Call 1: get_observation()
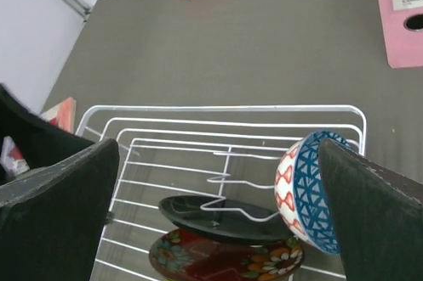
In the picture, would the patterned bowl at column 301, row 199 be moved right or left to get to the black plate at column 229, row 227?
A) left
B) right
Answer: A
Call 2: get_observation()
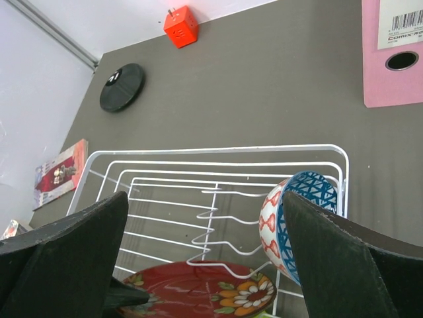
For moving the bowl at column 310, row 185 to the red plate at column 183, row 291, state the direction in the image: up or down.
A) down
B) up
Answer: A
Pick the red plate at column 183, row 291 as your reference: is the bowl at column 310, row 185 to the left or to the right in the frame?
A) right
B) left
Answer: A
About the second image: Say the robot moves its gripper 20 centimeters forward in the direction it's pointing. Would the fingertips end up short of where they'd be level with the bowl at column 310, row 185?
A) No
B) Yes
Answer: A
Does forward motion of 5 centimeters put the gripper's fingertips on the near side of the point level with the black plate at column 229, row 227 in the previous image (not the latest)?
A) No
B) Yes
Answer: A
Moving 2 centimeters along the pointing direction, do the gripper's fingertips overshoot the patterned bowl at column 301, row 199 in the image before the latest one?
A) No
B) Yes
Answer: A
